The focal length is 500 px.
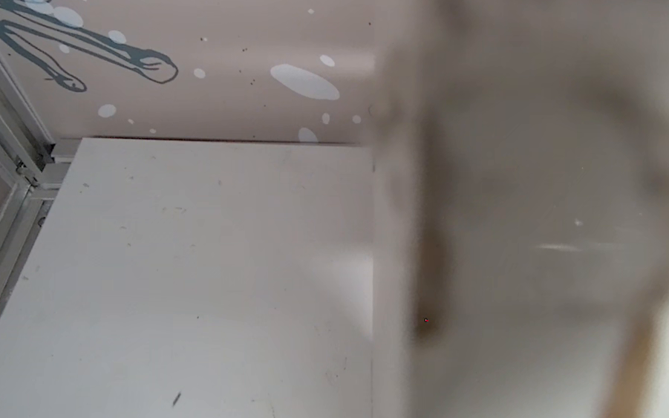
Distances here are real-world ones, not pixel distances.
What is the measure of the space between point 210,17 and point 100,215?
0.18 m

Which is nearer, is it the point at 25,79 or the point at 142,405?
the point at 142,405

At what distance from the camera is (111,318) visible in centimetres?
41.7

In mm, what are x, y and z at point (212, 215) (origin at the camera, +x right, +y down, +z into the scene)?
(-101, 5, 465)

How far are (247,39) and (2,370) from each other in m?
0.30

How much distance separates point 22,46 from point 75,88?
4.8cm

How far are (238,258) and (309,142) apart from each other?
0.510 feet

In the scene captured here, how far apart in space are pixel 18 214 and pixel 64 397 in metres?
0.21

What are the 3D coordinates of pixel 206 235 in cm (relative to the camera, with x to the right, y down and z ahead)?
(-10.3, 2.1, 45.3)

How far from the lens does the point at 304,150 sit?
1.653 ft

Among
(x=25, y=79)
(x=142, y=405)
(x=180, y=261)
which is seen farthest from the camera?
(x=25, y=79)

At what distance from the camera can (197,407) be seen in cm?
37.3

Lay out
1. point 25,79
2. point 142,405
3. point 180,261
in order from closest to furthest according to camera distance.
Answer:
point 142,405, point 180,261, point 25,79

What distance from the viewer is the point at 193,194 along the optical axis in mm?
479

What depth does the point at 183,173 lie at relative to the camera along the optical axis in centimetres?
49.5

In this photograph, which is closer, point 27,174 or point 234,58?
point 234,58

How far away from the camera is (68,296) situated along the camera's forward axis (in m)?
0.43

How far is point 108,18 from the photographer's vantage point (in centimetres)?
45.4

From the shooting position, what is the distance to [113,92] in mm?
510

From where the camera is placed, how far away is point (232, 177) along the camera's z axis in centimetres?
48.9

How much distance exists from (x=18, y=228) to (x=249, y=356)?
27.1 centimetres

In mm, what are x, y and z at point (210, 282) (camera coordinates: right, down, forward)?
(-95, 55, 428)
